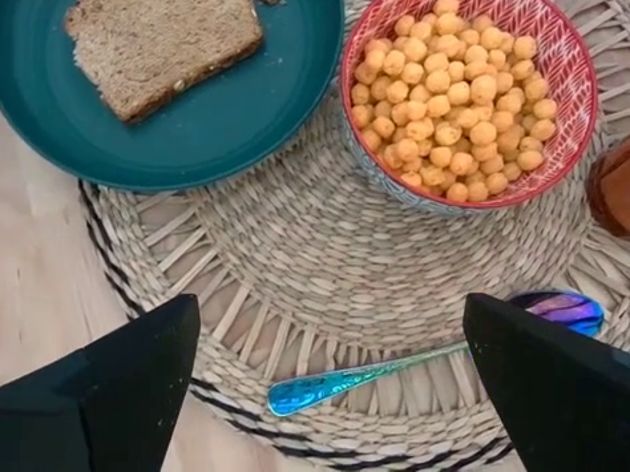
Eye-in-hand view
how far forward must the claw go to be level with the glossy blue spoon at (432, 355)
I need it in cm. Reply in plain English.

Approx. 9.3cm.

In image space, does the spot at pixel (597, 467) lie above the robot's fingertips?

No.

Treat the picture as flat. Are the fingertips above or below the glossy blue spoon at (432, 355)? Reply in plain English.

In the picture, the fingertips are above the glossy blue spoon at (432, 355).

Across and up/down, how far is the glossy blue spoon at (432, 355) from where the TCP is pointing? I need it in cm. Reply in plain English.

6.1cm to the right and 8.3cm down, then it's aligned.

